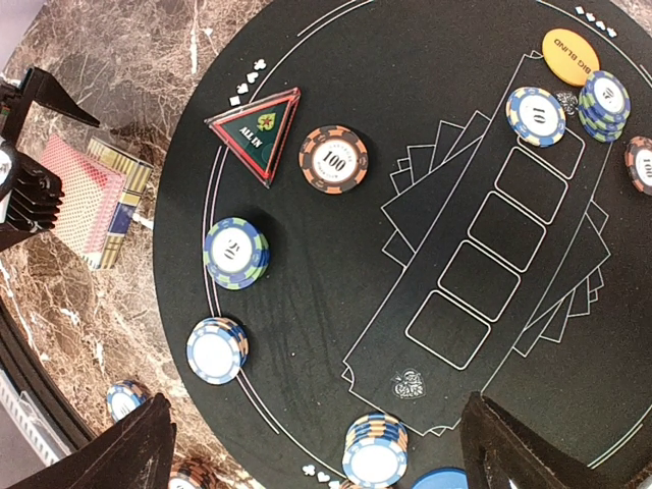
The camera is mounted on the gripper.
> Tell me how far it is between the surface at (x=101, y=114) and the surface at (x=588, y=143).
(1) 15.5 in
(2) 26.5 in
(1) 15.5 in
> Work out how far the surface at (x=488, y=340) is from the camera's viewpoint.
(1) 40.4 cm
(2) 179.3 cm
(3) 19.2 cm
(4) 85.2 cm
(3) 19.2 cm
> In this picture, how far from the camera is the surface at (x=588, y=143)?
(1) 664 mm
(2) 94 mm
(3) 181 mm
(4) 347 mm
(3) 181 mm
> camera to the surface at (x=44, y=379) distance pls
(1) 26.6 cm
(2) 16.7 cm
(1) 26.6 cm
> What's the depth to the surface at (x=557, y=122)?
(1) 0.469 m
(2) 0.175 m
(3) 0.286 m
(2) 0.175 m
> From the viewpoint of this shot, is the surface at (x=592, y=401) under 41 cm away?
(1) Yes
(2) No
(1) Yes
